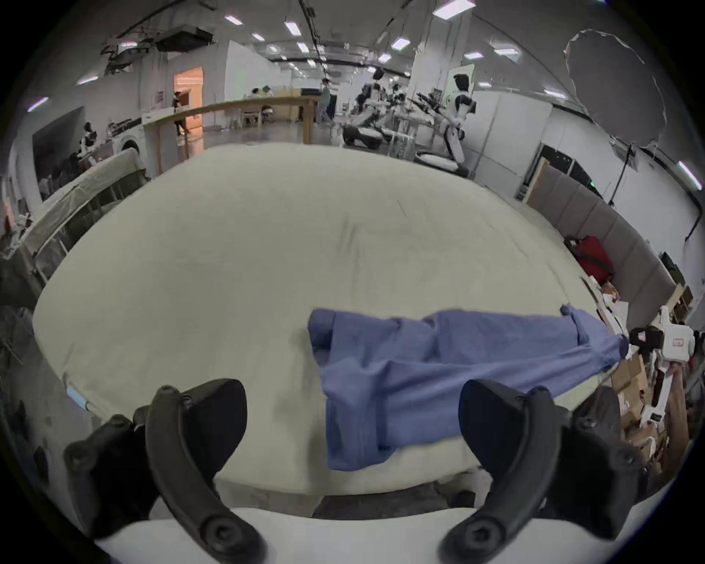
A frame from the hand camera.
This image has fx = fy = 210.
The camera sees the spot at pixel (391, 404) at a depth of 146 mm.
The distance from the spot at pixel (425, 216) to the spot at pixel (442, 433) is 431 mm.
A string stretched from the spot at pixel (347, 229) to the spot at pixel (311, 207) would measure 101 mm.
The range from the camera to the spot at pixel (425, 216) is 450 mm.
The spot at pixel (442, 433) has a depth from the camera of 139 mm.
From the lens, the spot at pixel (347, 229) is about 348 mm away.
